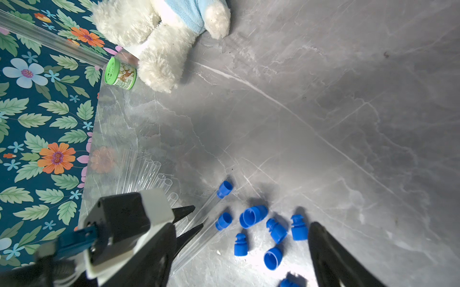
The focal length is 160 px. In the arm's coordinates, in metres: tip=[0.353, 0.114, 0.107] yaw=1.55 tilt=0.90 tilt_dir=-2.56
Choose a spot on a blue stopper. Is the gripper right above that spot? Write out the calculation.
Blue stopper: pixel (278, 232)
Spot straight below the gripper: (290, 209)
Offset right in the image ≈ -0.010 m
Offset up in the image ≈ -0.020 m
Image right, in the arm's axes = (cos(yaw), sin(yaw)) = (cos(1.55), sin(1.55)) = (0.021, 1.000)
Image up, in the arm's axes = (-sin(yaw), cos(yaw)) = (-1.000, 0.021)
Move = offset right · image right + offset up · image up = -0.010 · (0.021, 1.000) + (-0.020) · (-1.000, 0.021) = (0.020, -0.010) m
Goal = tip + move = (0.353, 0.114) + (0.020, -0.010) = (0.373, 0.104) m
Length of the move = √(0.020² + (-0.010)²) = 0.022 m
Lined up (within 0.02 m)? 0.022 ≥ 0.02, so no
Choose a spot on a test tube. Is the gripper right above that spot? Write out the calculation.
Test tube: pixel (226, 187)
Spot straight below the gripper: (290, 209)
Offset right in the image ≈ -0.077 m
Offset up in the image ≈ 0.019 m
Image right, in the arm's axes = (cos(yaw), sin(yaw)) = (cos(1.55), sin(1.55)) = (0.021, 1.000)
Image up, in the arm's axes = (-sin(yaw), cos(yaw)) = (-1.000, 0.021)
Move = offset right · image right + offset up · image up = -0.077 · (0.021, 1.000) + 0.019 · (-1.000, 0.021) = (-0.021, -0.077) m
Goal = tip + move = (0.353, 0.114) + (-0.021, -0.077) = (0.332, 0.037) m
Length of the move = √((-0.021)² + (-0.077)²) = 0.080 m
Lined up (within 0.02 m)? 0.080 ≥ 0.02, so no
